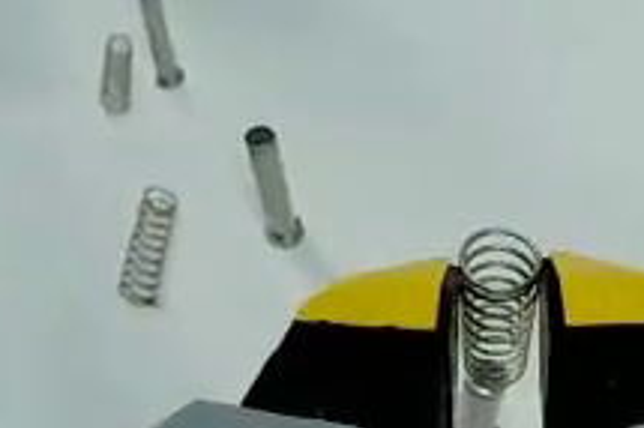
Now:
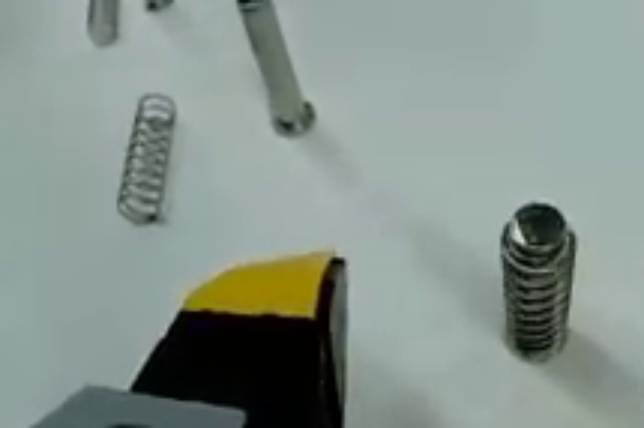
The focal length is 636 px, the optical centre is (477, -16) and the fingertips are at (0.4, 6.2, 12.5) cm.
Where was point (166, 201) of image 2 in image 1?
[162, 287]
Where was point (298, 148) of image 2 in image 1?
[286, 258]
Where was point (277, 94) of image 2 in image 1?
[271, 210]
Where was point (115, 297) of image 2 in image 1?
[112, 372]
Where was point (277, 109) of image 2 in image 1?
[270, 220]
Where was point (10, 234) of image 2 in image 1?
[17, 291]
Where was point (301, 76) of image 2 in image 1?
[290, 196]
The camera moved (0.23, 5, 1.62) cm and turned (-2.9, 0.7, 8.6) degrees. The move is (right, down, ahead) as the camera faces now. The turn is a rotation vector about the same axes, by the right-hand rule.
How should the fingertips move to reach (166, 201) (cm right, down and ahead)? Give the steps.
Same point in image 1: (162, 287)
Lens distortion: too large to triangulate
Depth by eye ≈ 19.3 cm
Right of the camera ≈ -10.9 cm
Down from the camera ≈ 7.6 cm
From the fingertips = (right, down, depth) - fingertips = (-10.9, 7.6, 19.3) - (0.4, 6.2, 12.5) = (-11.3, 1.4, 6.8) cm
Is that point where the fingertips would close? no
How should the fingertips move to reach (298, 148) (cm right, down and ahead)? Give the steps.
Same point in image 1: (286, 258)
Lens distortion: too large to triangulate
Depth by eye ≈ 21.5 cm
Right of the camera ≈ -6.4 cm
Down from the camera ≈ 5.8 cm
From the fingertips = (right, down, depth) - fingertips = (-6.4, 5.8, 21.5) - (0.4, 6.2, 12.5) = (-6.8, -0.4, 9.0) cm
Is that point where the fingertips would close? no
